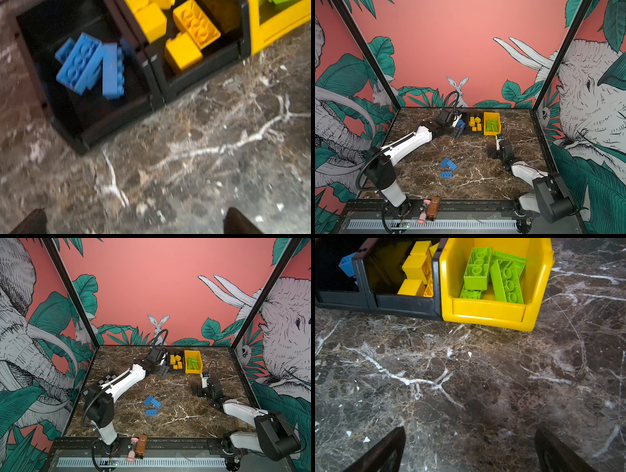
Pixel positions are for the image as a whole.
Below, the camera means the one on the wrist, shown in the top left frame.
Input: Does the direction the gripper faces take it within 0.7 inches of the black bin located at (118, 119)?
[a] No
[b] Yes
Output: [a]
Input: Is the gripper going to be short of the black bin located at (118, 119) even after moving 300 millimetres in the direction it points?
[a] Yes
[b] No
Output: [b]
